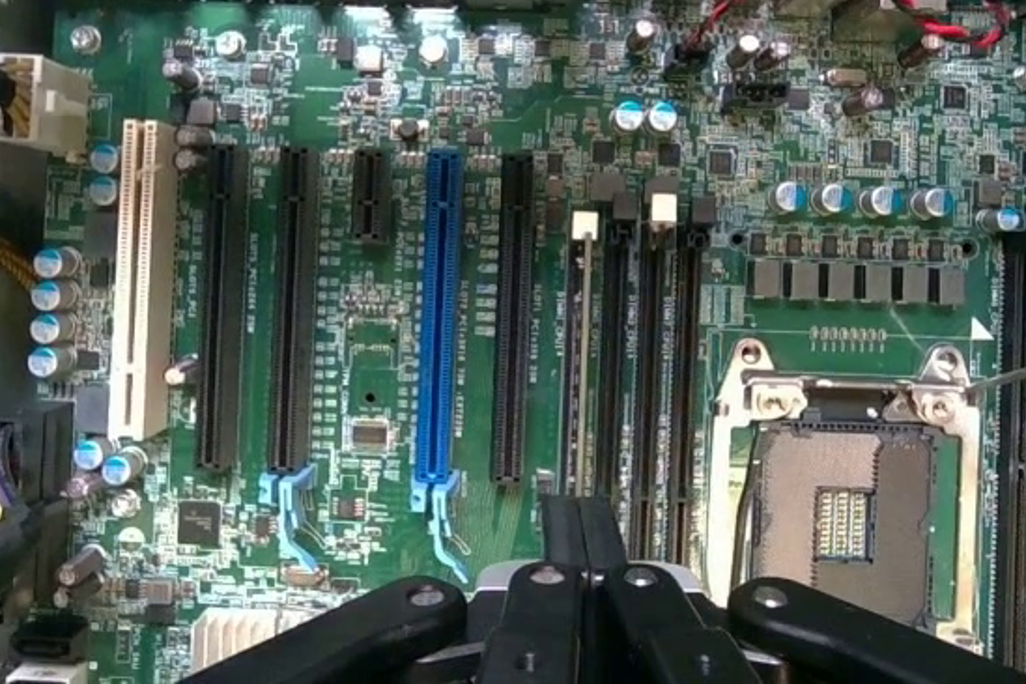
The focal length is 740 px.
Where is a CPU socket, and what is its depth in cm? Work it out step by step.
Location: (841, 494)
Edge pixels: (709, 489), (978, 496)
Size in pixels = sqrt((978 - 709)**2 + (496 - 489)**2) = 269 px
True size ~ 7.7 cm
Distance from the camera = focal length * true size / size in pixels = 740 * 7.7 / 269 = 21.2 cm
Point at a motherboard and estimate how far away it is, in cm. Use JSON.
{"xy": [483, 47], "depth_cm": 21.1}
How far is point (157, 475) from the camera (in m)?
0.209
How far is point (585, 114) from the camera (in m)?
0.211
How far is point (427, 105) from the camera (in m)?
0.211
